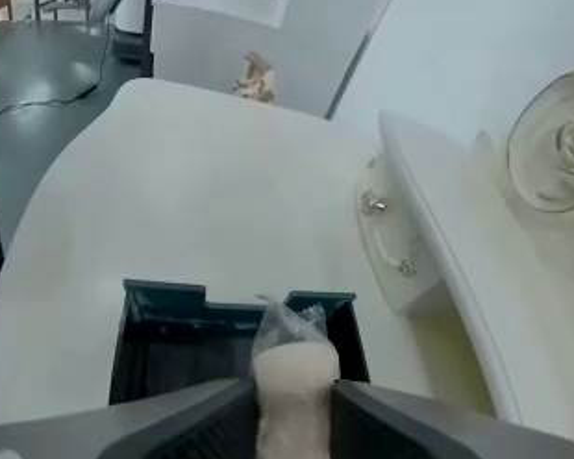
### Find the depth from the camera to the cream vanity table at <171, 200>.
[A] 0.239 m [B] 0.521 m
[A]

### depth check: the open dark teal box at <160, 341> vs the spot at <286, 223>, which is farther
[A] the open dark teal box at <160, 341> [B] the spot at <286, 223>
[B]

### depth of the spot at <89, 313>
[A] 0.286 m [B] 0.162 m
[B]

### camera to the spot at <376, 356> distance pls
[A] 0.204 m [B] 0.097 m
[A]

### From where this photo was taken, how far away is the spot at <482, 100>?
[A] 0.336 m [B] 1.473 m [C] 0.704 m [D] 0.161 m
[A]

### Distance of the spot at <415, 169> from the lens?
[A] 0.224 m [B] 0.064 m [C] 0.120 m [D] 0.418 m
[A]

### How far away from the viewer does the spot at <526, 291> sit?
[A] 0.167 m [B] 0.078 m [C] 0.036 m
[A]

